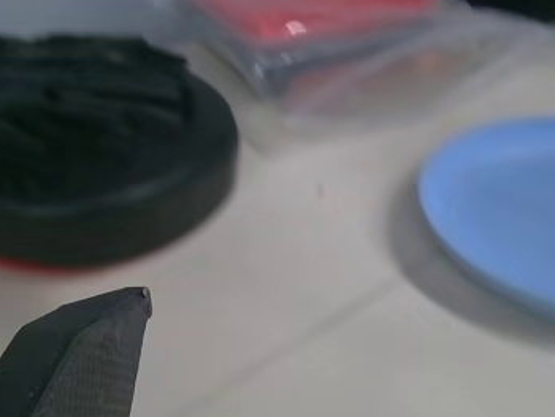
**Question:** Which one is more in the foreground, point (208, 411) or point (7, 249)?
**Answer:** Point (208, 411).

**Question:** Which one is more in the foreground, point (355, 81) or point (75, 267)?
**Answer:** Point (75, 267).

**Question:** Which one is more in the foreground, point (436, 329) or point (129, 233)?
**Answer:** Point (436, 329).

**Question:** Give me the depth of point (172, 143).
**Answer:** 0.368 metres.

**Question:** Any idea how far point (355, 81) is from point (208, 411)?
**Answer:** 0.316 metres.

